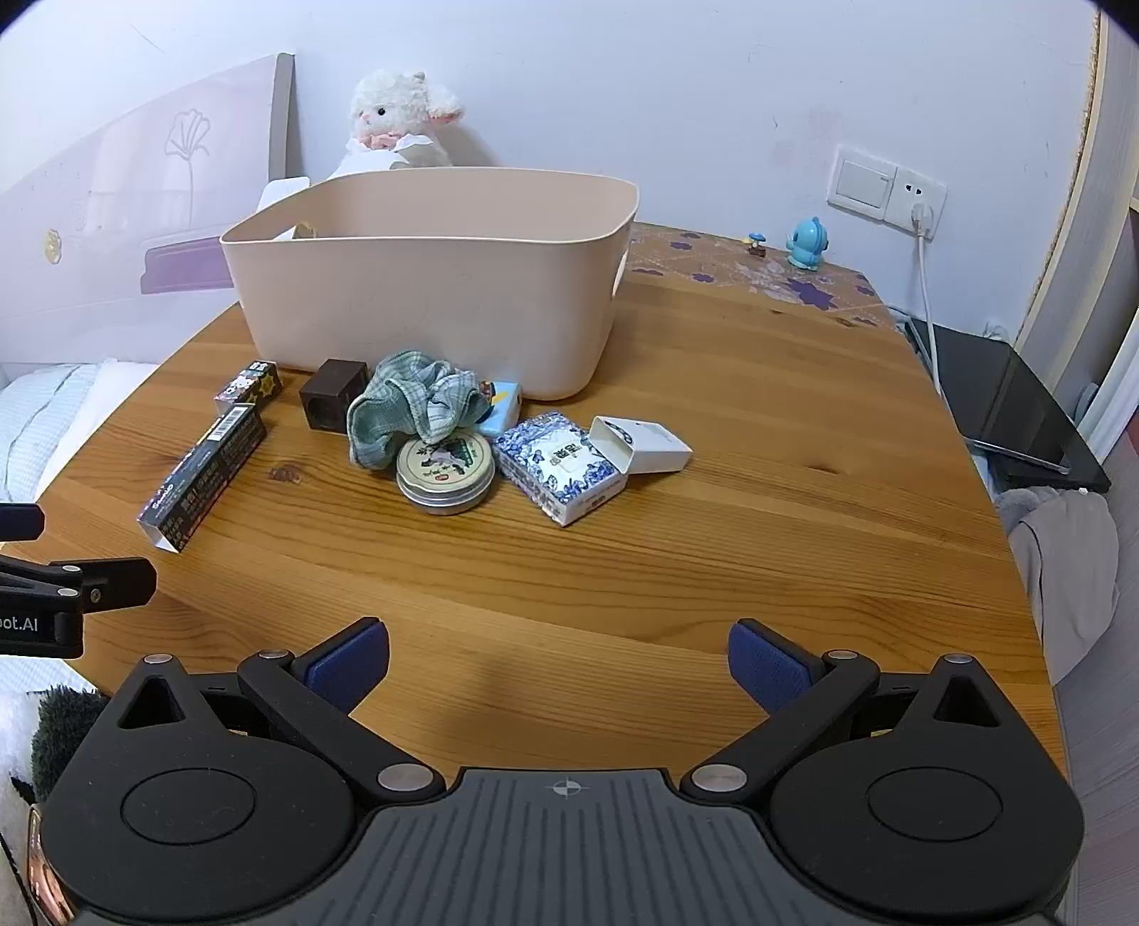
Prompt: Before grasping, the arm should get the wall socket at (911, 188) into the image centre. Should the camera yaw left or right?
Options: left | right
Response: right

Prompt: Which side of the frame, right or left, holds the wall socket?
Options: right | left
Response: right

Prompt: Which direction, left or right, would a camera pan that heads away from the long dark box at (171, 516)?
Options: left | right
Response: right

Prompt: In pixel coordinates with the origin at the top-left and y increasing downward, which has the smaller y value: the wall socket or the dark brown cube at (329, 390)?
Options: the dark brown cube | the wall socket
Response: the wall socket

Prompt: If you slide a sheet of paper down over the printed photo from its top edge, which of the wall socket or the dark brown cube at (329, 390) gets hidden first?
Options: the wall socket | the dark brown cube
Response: the wall socket

